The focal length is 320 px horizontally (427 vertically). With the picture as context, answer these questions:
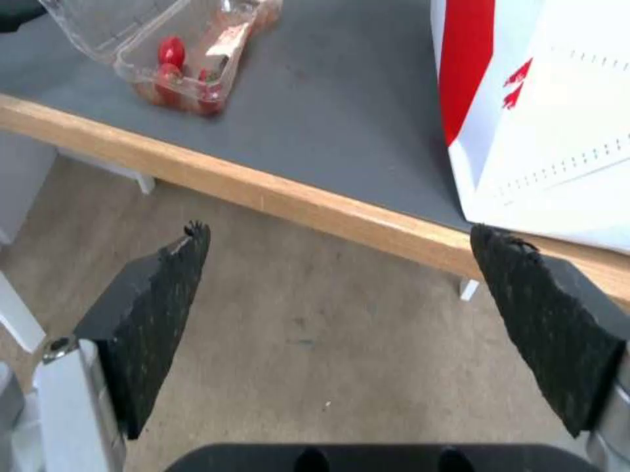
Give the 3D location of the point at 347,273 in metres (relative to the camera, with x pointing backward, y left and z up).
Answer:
(-1.193, -0.119, -0.099)

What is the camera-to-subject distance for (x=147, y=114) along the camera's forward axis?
11.52 inches

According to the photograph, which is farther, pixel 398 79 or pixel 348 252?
pixel 348 252

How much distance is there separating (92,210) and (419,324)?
1.29m

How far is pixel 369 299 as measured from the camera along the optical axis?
114.2 centimetres

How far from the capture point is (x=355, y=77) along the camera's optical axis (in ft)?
1.14

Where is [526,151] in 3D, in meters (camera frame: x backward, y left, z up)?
(-0.203, -0.135, 0.041)

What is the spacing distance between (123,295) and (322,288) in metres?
1.08

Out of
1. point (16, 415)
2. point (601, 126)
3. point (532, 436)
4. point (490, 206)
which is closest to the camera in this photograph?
point (16, 415)

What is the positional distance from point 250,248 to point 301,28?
0.88 meters

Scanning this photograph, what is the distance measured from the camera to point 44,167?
1.34m

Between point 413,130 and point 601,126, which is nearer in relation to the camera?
point 601,126

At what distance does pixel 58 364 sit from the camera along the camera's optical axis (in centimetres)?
6.3

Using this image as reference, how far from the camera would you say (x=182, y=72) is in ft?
1.01

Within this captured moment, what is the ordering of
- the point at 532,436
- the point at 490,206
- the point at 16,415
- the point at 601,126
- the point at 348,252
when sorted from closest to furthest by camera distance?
the point at 16,415
the point at 601,126
the point at 490,206
the point at 532,436
the point at 348,252

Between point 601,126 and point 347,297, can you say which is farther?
point 347,297

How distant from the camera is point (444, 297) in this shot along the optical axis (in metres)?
1.17

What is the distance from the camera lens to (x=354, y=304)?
44.37 inches

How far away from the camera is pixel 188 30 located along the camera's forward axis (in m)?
0.35

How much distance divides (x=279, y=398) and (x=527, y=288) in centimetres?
92.6

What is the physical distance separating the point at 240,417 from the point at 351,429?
0.31 metres

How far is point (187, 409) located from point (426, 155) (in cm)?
87.6

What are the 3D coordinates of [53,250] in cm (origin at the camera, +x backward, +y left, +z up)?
(-115.4, 94.5, -3.4)
